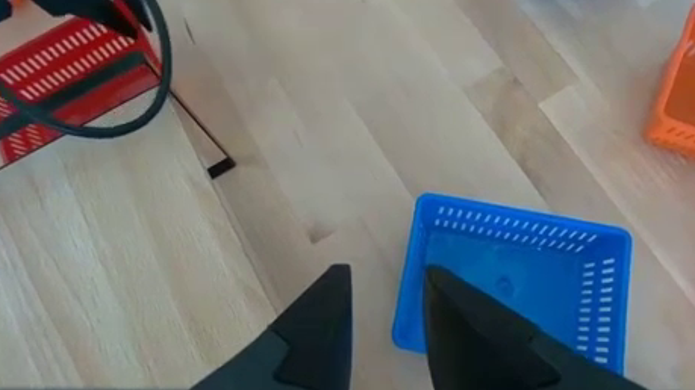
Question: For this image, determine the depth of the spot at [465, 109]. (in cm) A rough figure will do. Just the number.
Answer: 45

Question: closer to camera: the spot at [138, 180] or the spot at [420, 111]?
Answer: spot at [138, 180]

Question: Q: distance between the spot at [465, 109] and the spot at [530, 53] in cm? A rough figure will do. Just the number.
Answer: 8

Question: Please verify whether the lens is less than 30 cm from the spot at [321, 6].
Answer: Nope

